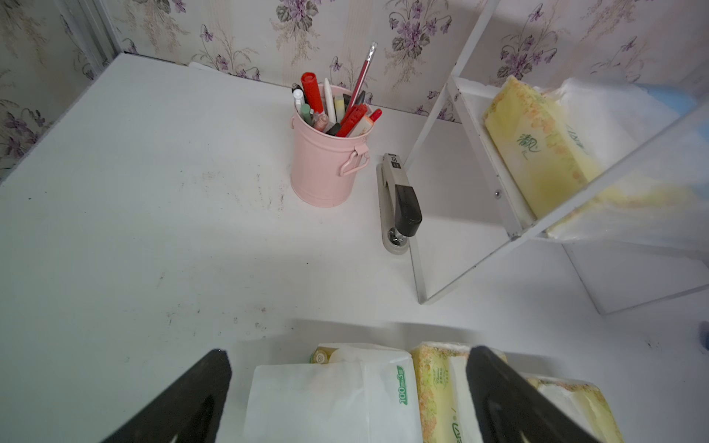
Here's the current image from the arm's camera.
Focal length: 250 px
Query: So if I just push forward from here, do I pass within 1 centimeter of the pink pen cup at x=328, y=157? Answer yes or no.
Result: no
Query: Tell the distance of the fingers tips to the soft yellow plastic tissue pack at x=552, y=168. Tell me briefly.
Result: Close to 17.4 centimeters.
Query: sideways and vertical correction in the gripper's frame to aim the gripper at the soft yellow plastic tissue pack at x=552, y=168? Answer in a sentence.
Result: To line the gripper up with the soft yellow plastic tissue pack at x=552, y=168 in its own frame, it should move 13.6 centimeters to the right and 4.1 centimeters up.
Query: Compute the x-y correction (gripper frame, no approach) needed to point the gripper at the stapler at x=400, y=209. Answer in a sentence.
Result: The in-plane displacement from the gripper axis to the stapler at x=400, y=209 amounts to 6.1 centimeters to the right and 4.1 centimeters down.
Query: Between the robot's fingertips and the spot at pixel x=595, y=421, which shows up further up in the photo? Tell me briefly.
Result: In the photo, the robot's fingertips appear further up.
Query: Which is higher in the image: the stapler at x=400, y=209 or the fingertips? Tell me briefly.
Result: In the image, the stapler at x=400, y=209 appears higher than the fingertips.
